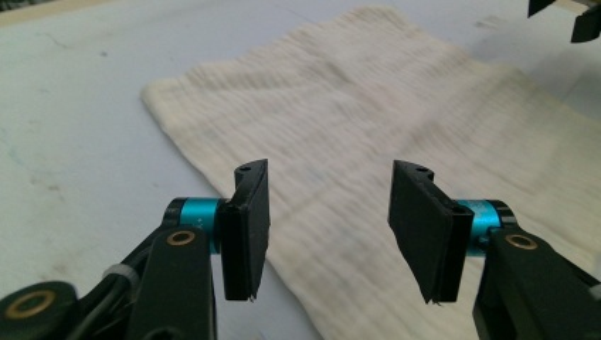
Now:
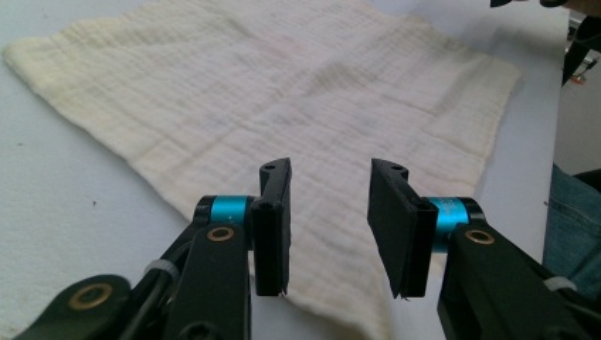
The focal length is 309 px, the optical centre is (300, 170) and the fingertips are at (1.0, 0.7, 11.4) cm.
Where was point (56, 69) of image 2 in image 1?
[180, 110]
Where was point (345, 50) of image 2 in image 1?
[438, 103]
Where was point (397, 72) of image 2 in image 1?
[489, 134]
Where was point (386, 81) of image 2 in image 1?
[478, 144]
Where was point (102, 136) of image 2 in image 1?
[216, 182]
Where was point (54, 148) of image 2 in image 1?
[180, 189]
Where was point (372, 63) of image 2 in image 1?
[464, 121]
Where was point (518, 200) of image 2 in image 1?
out of view
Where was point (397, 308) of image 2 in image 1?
out of view
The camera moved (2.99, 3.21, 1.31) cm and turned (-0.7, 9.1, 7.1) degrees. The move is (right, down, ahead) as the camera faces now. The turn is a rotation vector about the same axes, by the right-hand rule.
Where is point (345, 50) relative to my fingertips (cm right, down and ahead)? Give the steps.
In image 1: (438, 103)
Lens distortion: small
With the camera's turn undone = (438, 103) rotated by (0.7, -9.1, -7.1) degrees = (374, 90)
Shift in y = 90 - 50 = 40 px
Pixels from centre = 90 - 170 = -80 px
Depth = (focal length * move down - pixels from centre * move ahead) / shift = (309 * 3.21 - (-80) * 1.31) / 40 = (991.89 - (-104.8)) / 40 = 1096.69 / 40 = 27.4 cm
Right of the camera = (x - centre x) * depth / focal length = (345 - 300) * 27.4 / 309 = 4.0 cm
Down from the camera = (y - centre y) * depth / focal length = (50 - 170) * 27.4 / 309 = -10.6 cm
Offset = (right, down, depth) - fingertips = (4.0, -10.6, 27.4) - (1.0, 0.7, 11.4) = (3.0, -11.3, 16.0) cm
If I closed now, would that point be between the fingertips? no
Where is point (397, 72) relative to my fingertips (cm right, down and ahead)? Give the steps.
In image 1: (489, 134)
Lens distortion: small
With the camera's turn undone = (489, 134) rotated by (0.7, -9.1, -7.1) degrees = (422, 115)
Shift in y = 115 - 72 = 43 px
Pixels from centre = 115 - 170 = -55 px
Depth = (focal length * move down - pixels from centre * move ahead) / shift = (309 * 3.21 - (-55) * 1.31) / 43 = (991.89 - (-72.05)) / 43 = 1063.94 / 43 = 24.7 cm
Right of the camera = (x - centre x) * depth / focal length = (397 - 300) * 24.7 / 309 = 7.8 cm
Down from the camera = (y - centre y) * depth / focal length = (72 - 170) * 24.7 / 309 = -7.8 cm
Offset = (right, down, depth) - fingertips = (7.8, -7.8, 24.7) - (1.0, 0.7, 11.4) = (6.8, -8.5, 13.3) cm
If I closed now, would that point be between the fingertips? no
